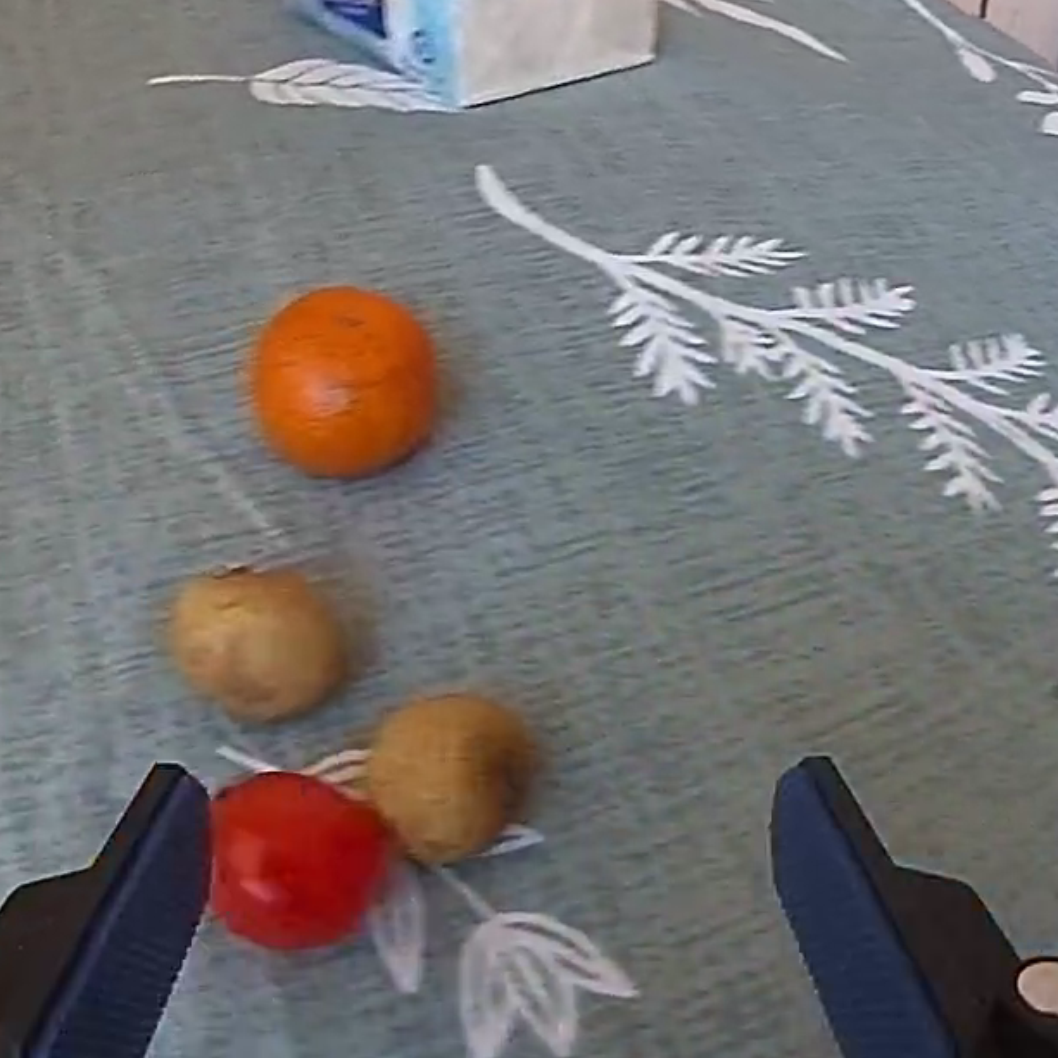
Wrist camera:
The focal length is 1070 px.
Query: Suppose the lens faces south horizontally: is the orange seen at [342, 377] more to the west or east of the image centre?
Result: east
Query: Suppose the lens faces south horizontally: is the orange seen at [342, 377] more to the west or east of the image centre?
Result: east
